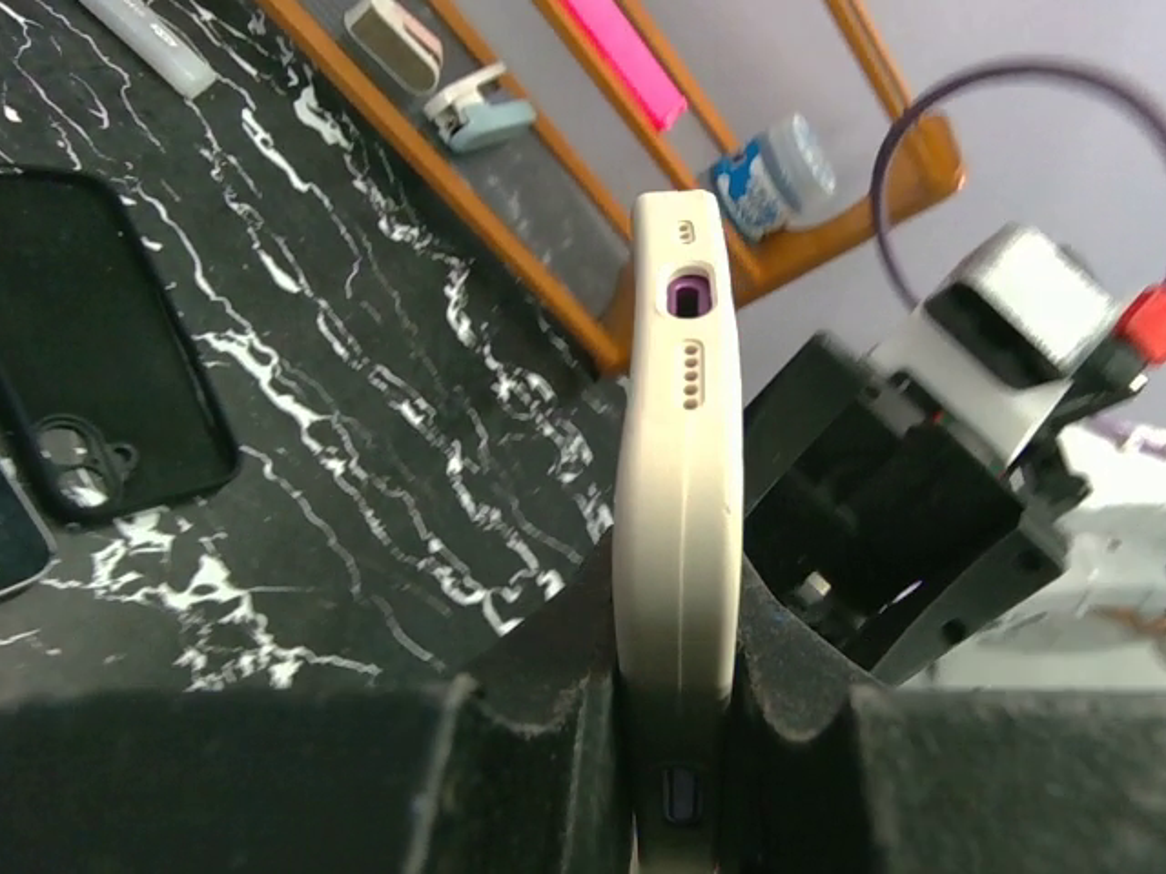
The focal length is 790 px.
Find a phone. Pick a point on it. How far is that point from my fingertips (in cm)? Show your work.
Where the fingertips would meet: pixel (672, 538), depth ≈ 14.9 cm
Phone: pixel (680, 450), depth ≈ 8.1 cm
Ahead = object depth − fingertip depth = 8.1 − 14.9 = -6.8 cm
Right of the fingertips ≈ 0.2 cm
Down from the fingertips ≈ -1.7 cm
Straight-line distance = √(ahead² + right² + down²) = √((-6.8)² + 0.2² + (-1.7)²) = 7.0 cm
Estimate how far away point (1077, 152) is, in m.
0.64
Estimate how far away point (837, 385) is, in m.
0.24
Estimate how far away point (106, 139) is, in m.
0.36
